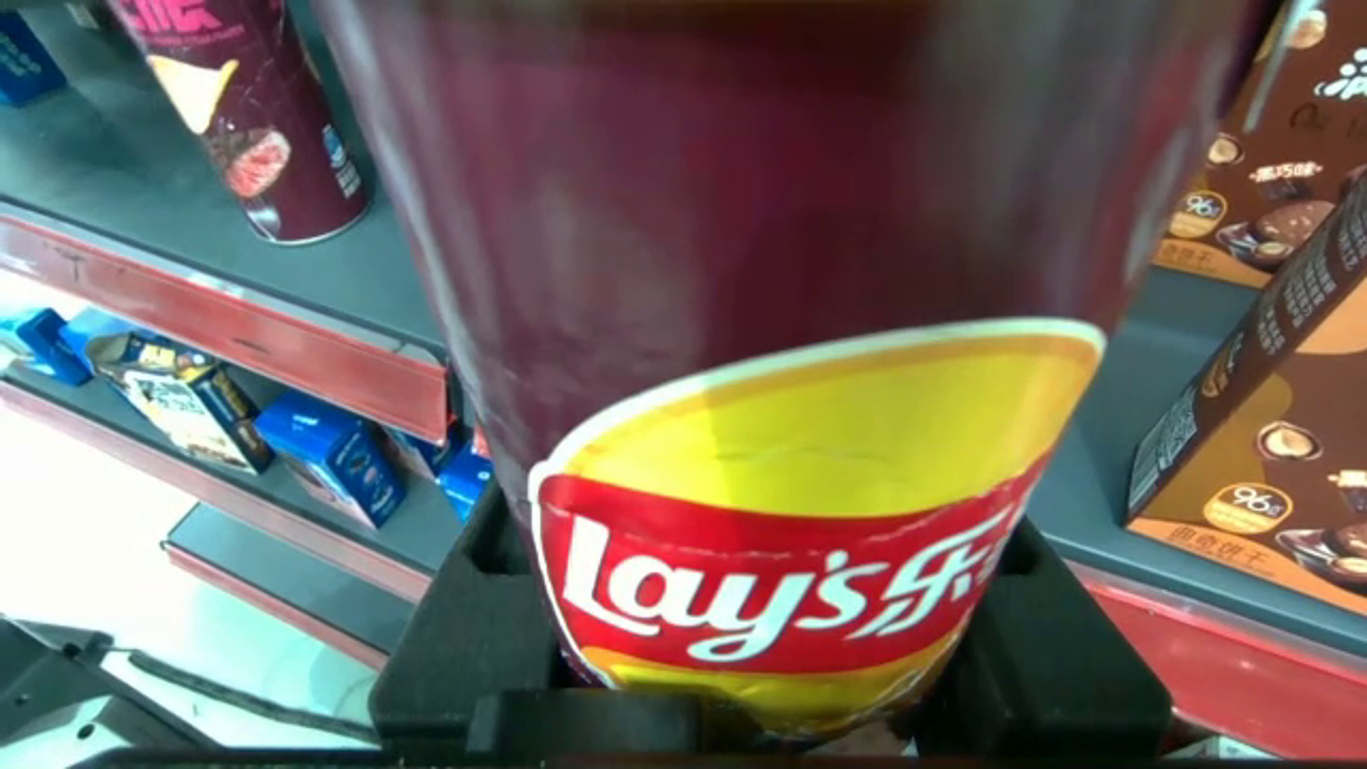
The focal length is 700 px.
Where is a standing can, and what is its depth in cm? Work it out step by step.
Location: (244, 107)
Edge pixels: (196, 133), (309, 60)
Size in the image = sqrt((309 - 196)^2 + (133 - 60)^2) = 135 px
Actual size ≈ 6.1 cm
Distance from the camera = focal length * actual size / size in the image = 700 * 6.1 / 135 = 31.6 cm
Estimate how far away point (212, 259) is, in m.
0.368
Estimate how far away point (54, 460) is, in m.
1.267
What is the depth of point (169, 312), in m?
0.378
